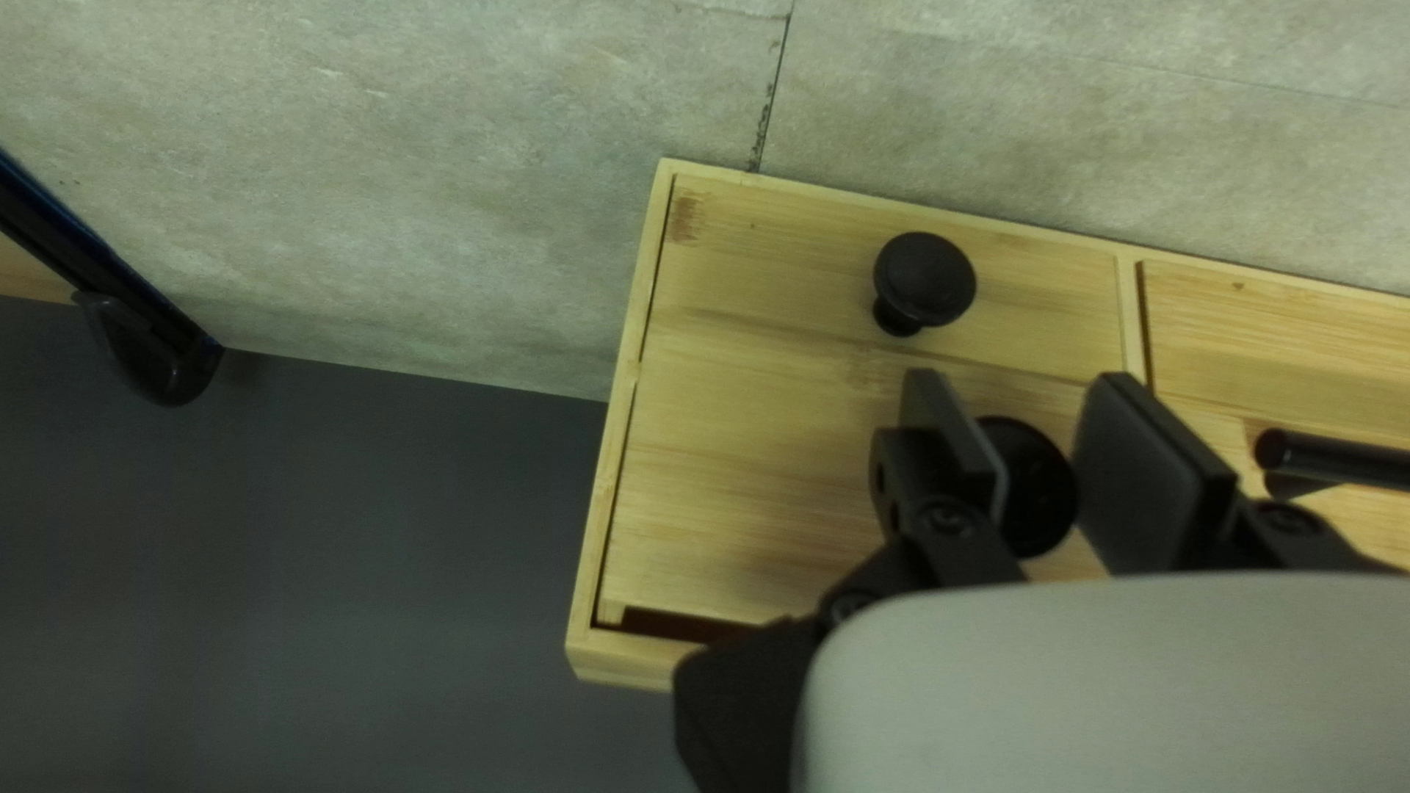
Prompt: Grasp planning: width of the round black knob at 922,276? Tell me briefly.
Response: Something like 2.8 centimeters.

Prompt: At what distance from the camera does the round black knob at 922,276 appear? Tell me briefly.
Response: The depth is 21.3 centimeters.

